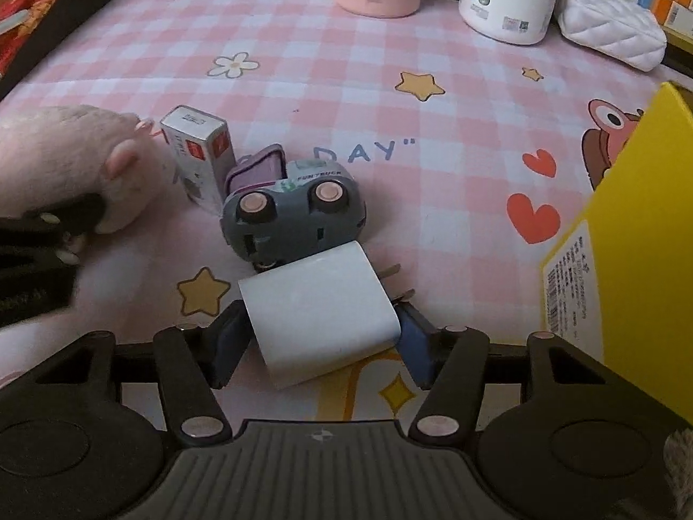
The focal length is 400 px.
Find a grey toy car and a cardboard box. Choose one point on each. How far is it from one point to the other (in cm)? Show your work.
Grey toy car: pixel (284, 213), depth ~ 16.2 cm
Cardboard box: pixel (200, 143), depth ~ 16.6 cm
Gap in the image plane ~ 4.8 cm
Depth gap = 16.6 - 16.2 = 0.4 cm
Distance = sqrt(gap in the image plane**2 + depth gap**2) = sqrt(4.8**2 + 0.4**2) = 4.8 cm
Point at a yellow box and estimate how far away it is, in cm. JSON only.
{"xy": [654, 283], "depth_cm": 8.8}
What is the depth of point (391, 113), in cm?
25.7
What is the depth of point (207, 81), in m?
0.285
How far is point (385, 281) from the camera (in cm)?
18.5
